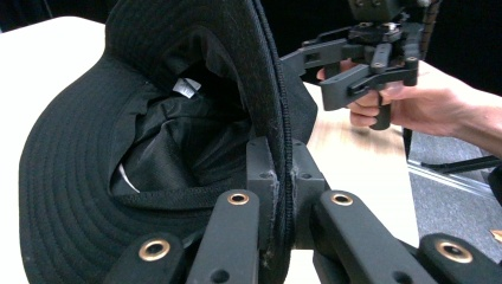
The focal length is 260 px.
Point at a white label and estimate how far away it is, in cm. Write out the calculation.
Pixel: (188, 86)
Endpoints: (176, 82), (198, 92)
Span in pixels = sqrt((198 - 176)**2 + (92 - 82)**2) = 24 px
Actual span ~ 2.6 cm
Depth = focal length * actual span / span in pixels = 260 * 2.6 / 24 = 28.2 cm
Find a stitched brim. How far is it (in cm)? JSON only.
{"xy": [278, 111], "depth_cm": 8.6}
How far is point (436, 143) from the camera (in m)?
1.391
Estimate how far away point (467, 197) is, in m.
1.136
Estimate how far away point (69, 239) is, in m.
0.180
